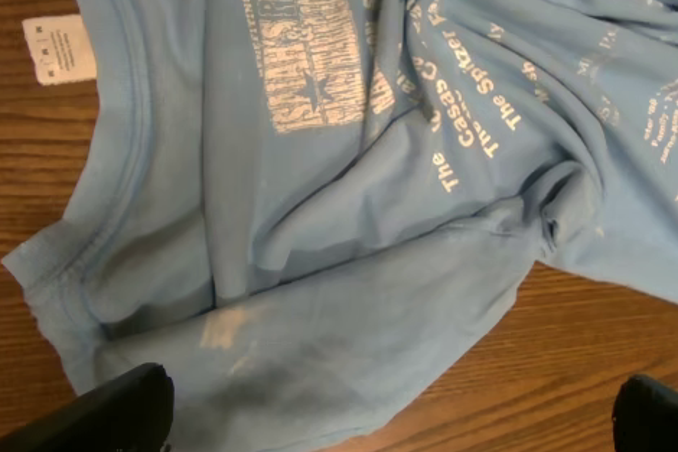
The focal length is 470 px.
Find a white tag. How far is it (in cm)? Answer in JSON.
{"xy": [56, 33], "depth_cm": 19.4}
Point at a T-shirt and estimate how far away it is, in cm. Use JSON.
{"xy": [390, 130], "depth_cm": 23.8}
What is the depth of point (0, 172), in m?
0.195
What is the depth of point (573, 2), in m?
0.255
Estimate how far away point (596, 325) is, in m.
0.292
